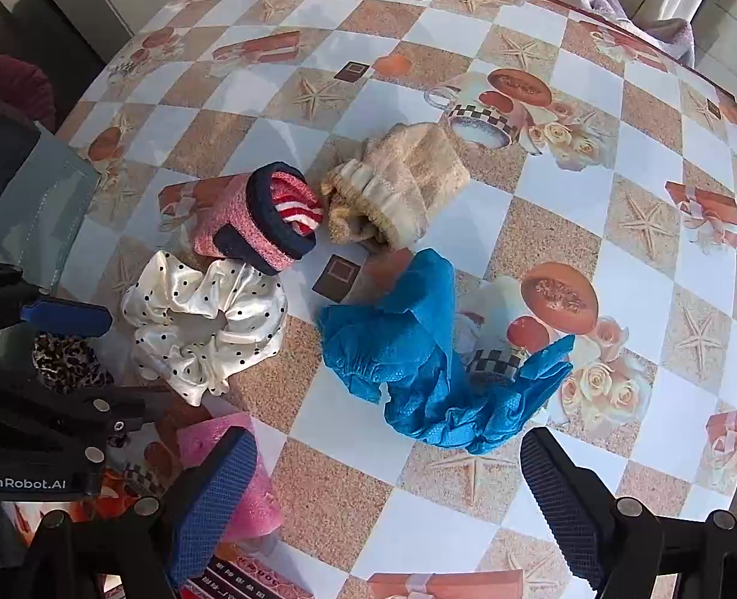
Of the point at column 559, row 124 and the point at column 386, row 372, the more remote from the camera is the point at column 559, row 124.
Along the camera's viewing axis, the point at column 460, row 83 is 24 cm out.
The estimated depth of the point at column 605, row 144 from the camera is 22 cm.
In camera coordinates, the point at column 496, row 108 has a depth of 23 cm.
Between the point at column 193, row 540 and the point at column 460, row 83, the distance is 30 cm.
